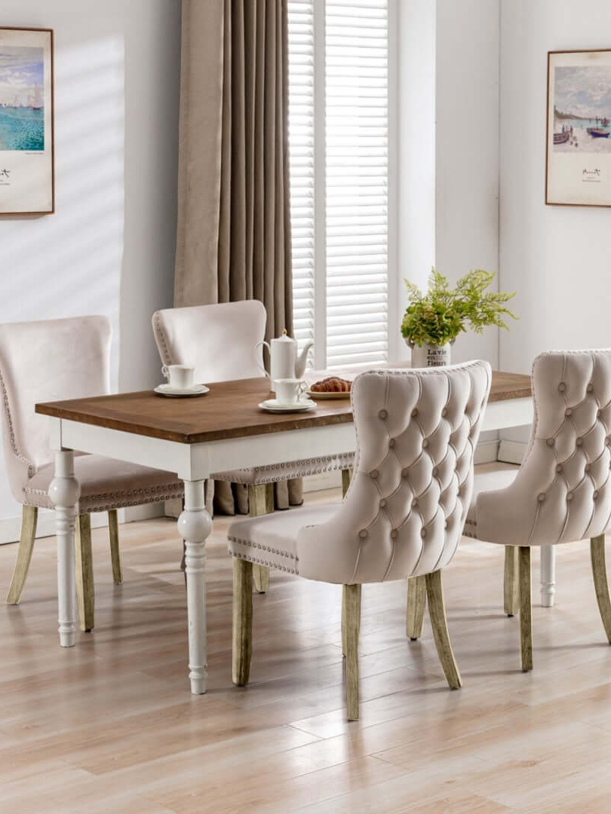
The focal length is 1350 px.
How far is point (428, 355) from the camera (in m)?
4.312
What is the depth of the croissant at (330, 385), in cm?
413.7
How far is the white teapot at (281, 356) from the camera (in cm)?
397.5
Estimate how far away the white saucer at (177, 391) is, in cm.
417.2
